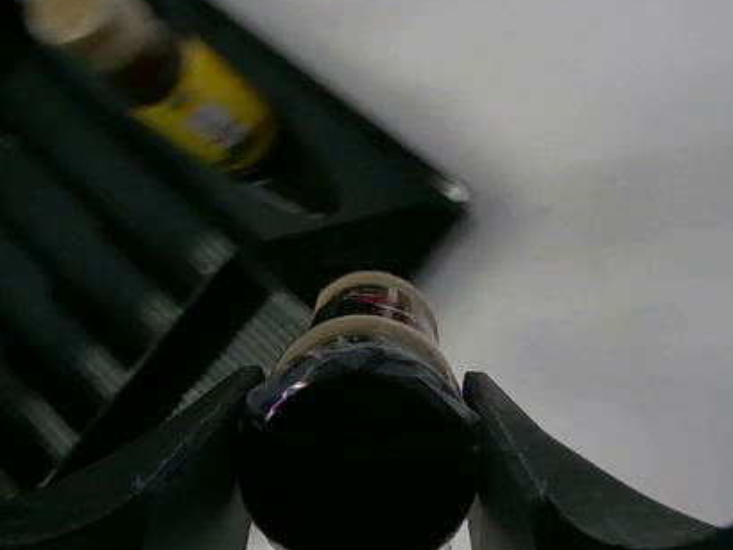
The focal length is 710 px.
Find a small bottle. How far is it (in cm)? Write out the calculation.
Pixel: (183, 92)
Edge pixels: (131, 102), (180, 36)
Size in the image = sqrt((180 - 131)^2 + (102 - 36)^2) = 82 px
True size: about 3.2 cm
Depth = focal length * true size / size in the image = 710 * 3.2 / 82 = 27.7 cm
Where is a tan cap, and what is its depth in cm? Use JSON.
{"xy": [83, 11], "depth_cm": 23.2}
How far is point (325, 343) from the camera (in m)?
0.138
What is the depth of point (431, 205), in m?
0.354
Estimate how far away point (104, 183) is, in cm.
38.9
